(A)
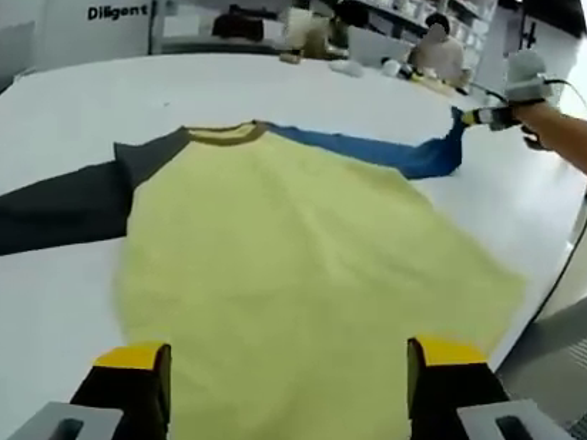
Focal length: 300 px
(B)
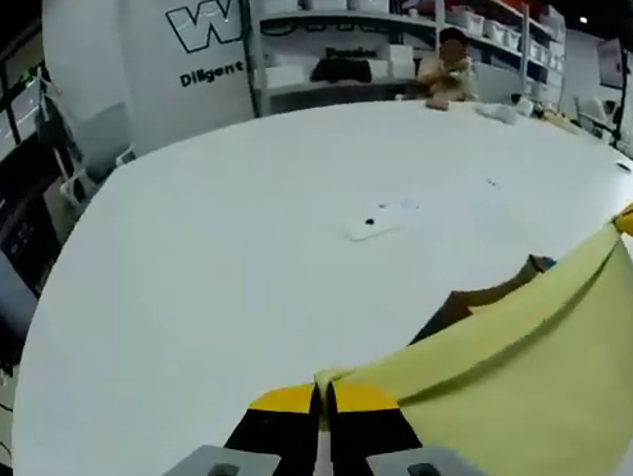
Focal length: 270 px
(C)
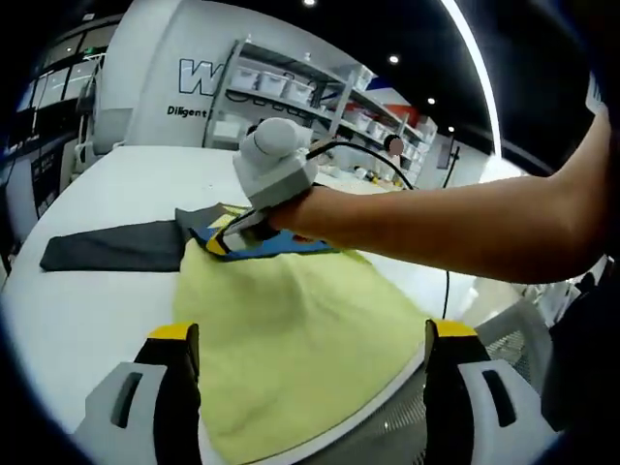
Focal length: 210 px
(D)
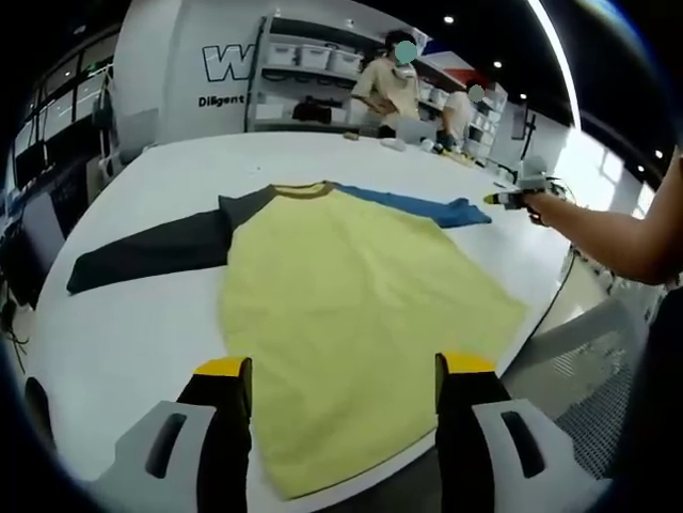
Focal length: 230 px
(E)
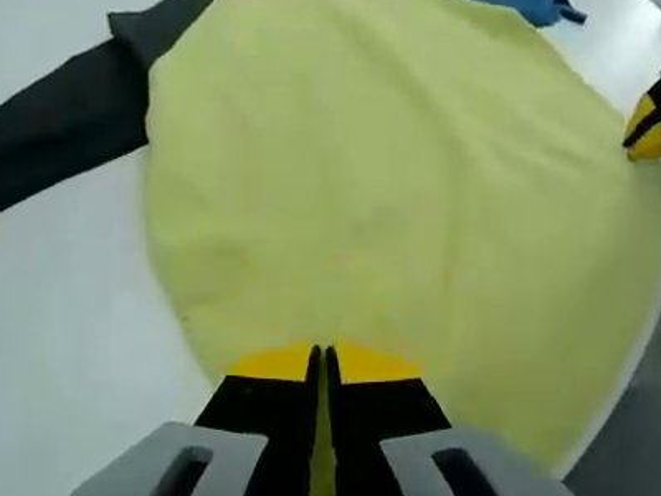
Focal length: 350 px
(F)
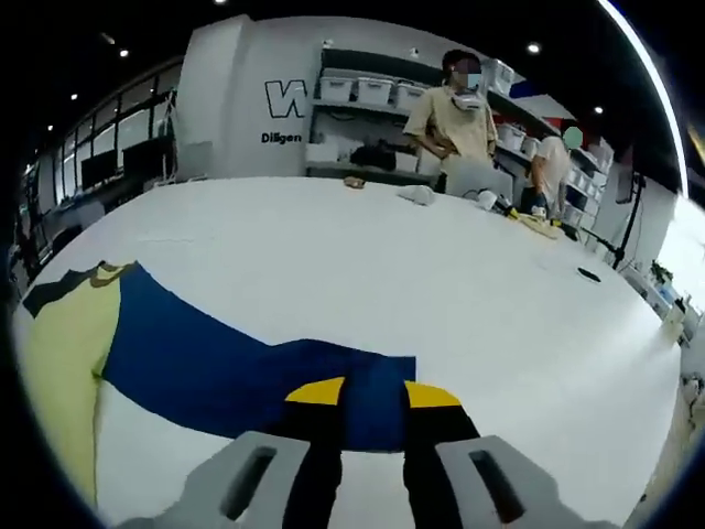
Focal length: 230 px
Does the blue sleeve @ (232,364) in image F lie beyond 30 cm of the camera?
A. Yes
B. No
B.
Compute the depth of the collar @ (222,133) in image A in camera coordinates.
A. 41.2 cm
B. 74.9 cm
A.
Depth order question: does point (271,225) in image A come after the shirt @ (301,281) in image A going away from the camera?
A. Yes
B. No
A.
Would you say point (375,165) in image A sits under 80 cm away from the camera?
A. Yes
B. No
A.
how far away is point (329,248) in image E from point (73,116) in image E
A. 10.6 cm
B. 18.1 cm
B.
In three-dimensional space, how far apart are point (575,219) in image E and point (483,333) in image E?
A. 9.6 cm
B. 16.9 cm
A.
